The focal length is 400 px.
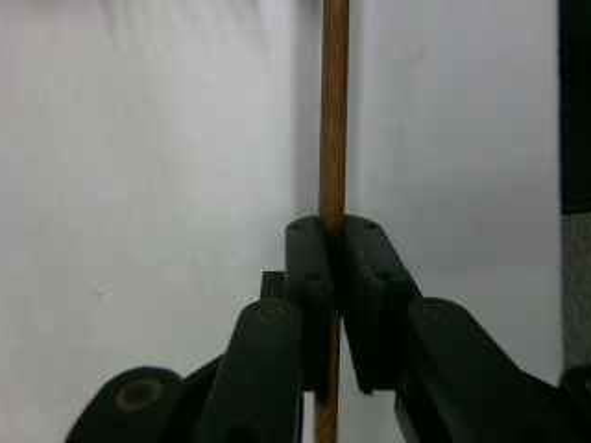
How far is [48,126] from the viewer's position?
0.355 ft

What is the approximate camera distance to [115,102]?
10.7 centimetres

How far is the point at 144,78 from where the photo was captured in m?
0.105

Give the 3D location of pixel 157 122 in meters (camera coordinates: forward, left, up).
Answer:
(0.108, 0.037, 0.027)

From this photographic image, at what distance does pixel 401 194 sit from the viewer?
0.112 metres

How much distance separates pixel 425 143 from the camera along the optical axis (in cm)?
10.9

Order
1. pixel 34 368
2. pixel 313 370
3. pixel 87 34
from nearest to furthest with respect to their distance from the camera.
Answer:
pixel 313 370
pixel 87 34
pixel 34 368

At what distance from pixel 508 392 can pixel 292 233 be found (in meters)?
0.052

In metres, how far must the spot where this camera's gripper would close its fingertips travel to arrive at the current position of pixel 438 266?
0.033

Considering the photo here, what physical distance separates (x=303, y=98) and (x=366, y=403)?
0.313 ft

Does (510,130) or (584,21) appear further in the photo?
(584,21)

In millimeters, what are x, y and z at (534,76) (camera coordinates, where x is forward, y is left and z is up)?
(105, -63, 38)

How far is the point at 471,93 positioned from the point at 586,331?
100.6 cm

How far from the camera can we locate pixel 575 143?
0.745 ft

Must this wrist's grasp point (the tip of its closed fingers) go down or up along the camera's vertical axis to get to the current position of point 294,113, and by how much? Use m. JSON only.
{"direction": "up", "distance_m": 0.036}

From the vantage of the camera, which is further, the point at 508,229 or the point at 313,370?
the point at 508,229

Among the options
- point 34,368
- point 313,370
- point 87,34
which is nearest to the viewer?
point 313,370

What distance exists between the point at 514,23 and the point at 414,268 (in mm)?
70

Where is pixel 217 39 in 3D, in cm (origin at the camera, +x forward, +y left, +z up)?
(10.3, 2.0, 4.7)

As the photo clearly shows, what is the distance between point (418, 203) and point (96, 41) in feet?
0.315

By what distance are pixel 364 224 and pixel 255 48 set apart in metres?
0.053

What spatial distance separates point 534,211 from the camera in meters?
0.113

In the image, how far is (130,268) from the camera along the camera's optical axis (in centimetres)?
11.8

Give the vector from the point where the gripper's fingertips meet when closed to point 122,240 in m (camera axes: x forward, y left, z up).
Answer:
(0.002, 0.060, 0.002)

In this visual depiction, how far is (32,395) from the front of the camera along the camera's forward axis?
0.128 metres

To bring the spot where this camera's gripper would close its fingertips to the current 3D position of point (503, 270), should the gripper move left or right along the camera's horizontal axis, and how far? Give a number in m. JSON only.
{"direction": "right", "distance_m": 0.051}

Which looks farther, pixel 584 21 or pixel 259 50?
pixel 584 21
